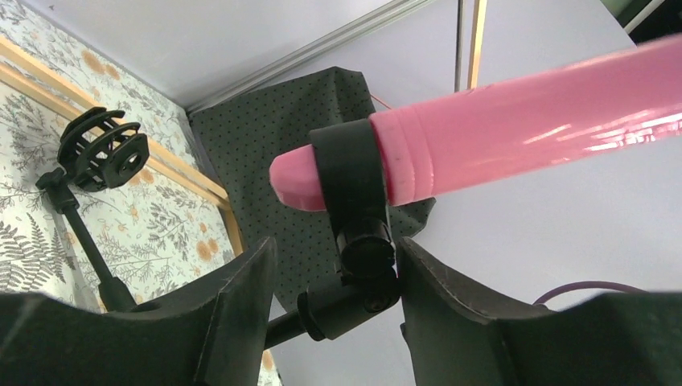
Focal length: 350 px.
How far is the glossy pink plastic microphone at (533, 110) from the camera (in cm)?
11.9
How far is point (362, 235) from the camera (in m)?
0.116
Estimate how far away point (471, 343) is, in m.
0.066
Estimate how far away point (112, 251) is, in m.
0.420
